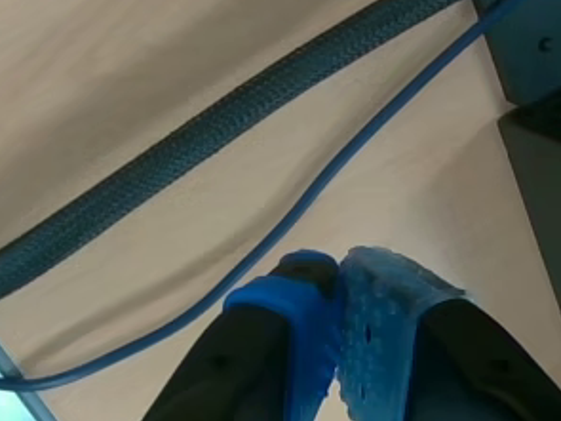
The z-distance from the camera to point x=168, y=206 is 11.9 inches.
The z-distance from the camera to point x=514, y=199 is 13.5 inches.
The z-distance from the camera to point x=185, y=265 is 12.3 inches.
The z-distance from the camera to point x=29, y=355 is 12.1 inches.
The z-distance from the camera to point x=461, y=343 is 3.7 inches.
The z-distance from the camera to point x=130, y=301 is 12.2 inches.
